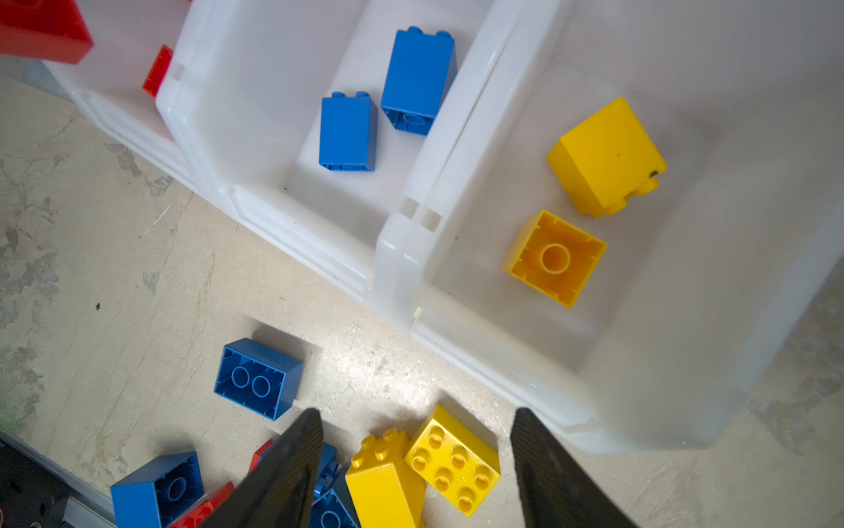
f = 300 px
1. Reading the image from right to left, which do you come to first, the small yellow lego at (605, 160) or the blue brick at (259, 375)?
The small yellow lego.
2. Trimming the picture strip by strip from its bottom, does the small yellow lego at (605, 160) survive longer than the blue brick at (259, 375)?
Yes.
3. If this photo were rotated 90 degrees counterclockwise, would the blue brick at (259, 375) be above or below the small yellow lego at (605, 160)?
Below.
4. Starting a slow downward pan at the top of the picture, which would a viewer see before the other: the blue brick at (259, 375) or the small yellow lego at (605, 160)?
The small yellow lego.
